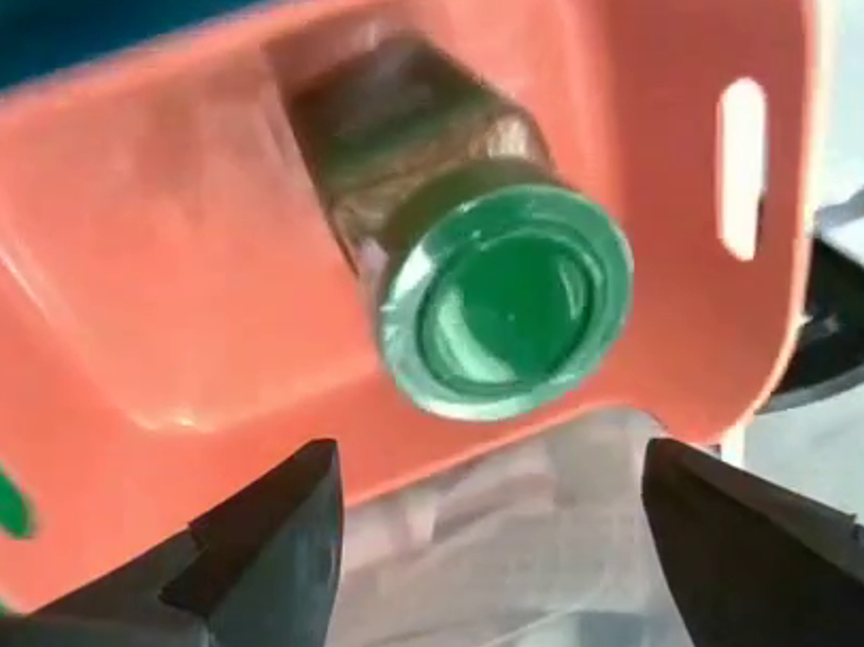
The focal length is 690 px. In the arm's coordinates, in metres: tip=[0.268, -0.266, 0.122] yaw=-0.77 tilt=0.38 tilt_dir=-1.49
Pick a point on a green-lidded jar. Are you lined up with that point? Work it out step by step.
Green-lidded jar: pixel (507, 305)
Going straight down, the gripper lands at: (480, 420)
Error right in the picture ≈ 0.005 m
Error up in the picture ≈ 0.021 m
Picture right, in the arm's axes = (cos(yaw), sin(yaw)) = (cos(-0.77), sin(-0.77)) = (0.718, -0.696)
Picture up, in the arm's axes = (-sin(yaw), cos(yaw)) = (0.696, 0.718)
Move = error right × picture right + error up × picture up = 0.005 × (0.718, -0.696) + 0.021 × (0.696, 0.718) = (0.018, 0.012) m
New position = tip + move = (0.268, -0.266) + (0.018, 0.012) = (0.286, -0.254) m
Length of the move = √(0.018² + 0.012²) = 0.022 m
Lined up (within 0.02 m)? 0.022 ≥ 0.02, so no
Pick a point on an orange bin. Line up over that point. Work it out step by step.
Orange bin: pixel (69, 286)
Going straight down, the gripper lands at: (480, 420)
Error right in the picture ≈ -0.086 m
Error up in the picture ≈ -0.019 m, ignoring height (the point only appears above the landing spot because of the viewpoint)
Picture right, in the arm's axes = (cos(yaw), sin(yaw)) = (cos(-0.77), sin(-0.77)) = (0.718, -0.696)
Picture up, in the arm's axes = (-sin(yaw), cos(yaw)) = (0.696, 0.718)
Move = error right × picture right + error up × picture up = -0.086 × (0.718, -0.696) + (-0.019) × (0.696, 0.718) = (-0.075, 0.046) m
New position = tip + move = (0.268, -0.266) + (-0.075, 0.046) = (0.193, -0.220) m
Length of the move = √((-0.075)² + 0.046²) = 0.088 m
Lined up already (within 0.02 m)? 0.088 ≥ 0.02, so no
